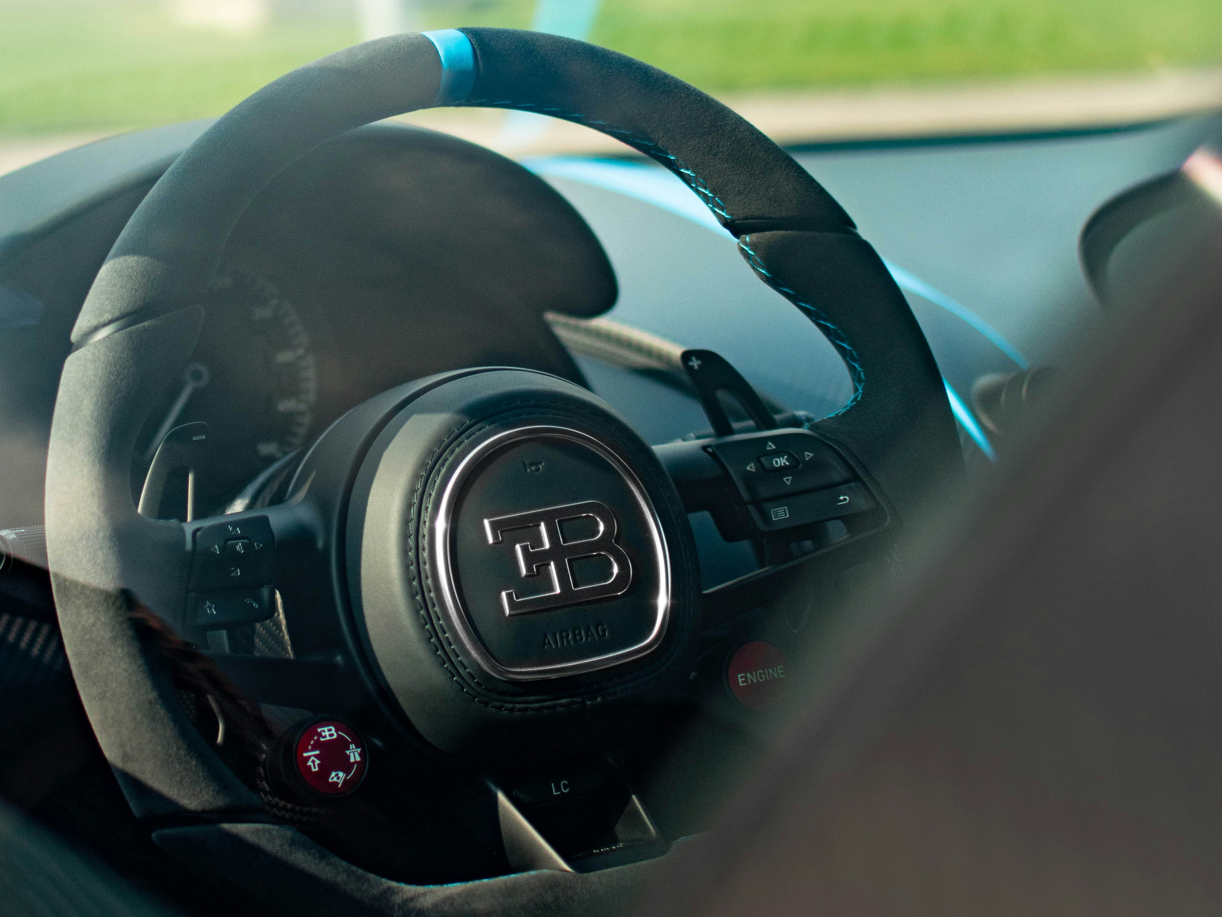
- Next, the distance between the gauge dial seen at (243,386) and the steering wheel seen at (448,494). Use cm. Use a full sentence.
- The gauge dial seen at (243,386) and the steering wheel seen at (448,494) sit about 13.5 centimeters from each other.
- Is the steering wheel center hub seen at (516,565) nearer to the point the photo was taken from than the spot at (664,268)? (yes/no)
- yes
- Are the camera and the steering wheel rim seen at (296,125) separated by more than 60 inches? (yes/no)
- no
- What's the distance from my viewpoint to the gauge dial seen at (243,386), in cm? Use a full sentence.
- The gauge dial seen at (243,386) is at a depth of 113.2 centimeters.
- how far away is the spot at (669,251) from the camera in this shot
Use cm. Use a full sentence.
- Measured from the camera, the spot at (669,251) is 133.5 centimeters away.
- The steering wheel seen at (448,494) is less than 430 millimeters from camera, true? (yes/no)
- no
